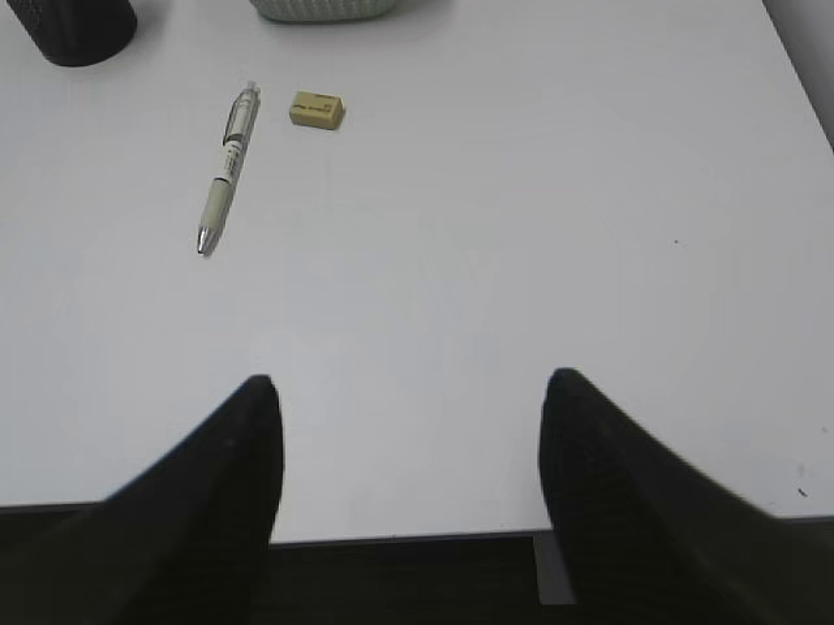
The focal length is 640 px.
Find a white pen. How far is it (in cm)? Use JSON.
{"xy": [244, 110], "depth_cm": 44.8}
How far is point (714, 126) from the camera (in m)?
0.411
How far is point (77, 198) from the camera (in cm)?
42.1
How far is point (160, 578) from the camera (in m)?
0.067
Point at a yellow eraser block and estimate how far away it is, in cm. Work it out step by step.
Location: (314, 110)
Endpoints: (291, 106), (343, 114)
Size in pixels = √((343 − 291)² + (114 − 106)²) = 53 px
Real size ≈ 3.5 cm
Distance from the camera = focal length × real size / size in pixels = 640 × 3.5 / 53 = 42.3 cm
